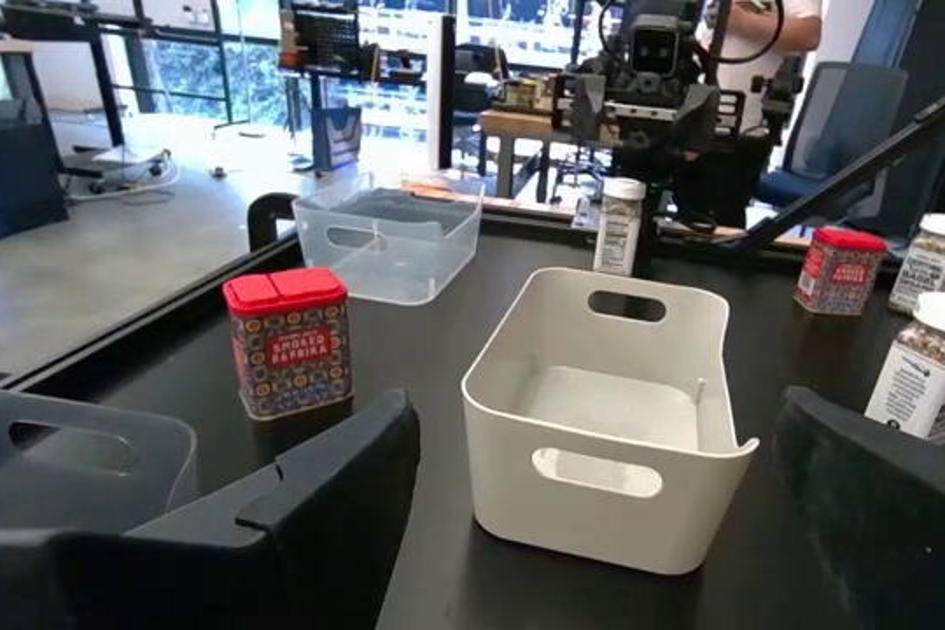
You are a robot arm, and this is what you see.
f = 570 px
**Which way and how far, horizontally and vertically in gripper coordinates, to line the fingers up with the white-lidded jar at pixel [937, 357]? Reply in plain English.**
To center the white-lidded jar at pixel [937, 357] on the tool axis, the gripper moves 24.4 centimetres to the right and 9.2 centimetres down.

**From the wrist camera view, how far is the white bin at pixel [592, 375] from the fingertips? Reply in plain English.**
The white bin at pixel [592, 375] is 36.7 centimetres away.

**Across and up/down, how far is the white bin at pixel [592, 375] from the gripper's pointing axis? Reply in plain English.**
To center the white bin at pixel [592, 375] on the tool axis, the gripper moves 2.9 centimetres to the right and 15.0 centimetres down.

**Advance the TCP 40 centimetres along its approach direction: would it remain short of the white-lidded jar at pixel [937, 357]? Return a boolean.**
false

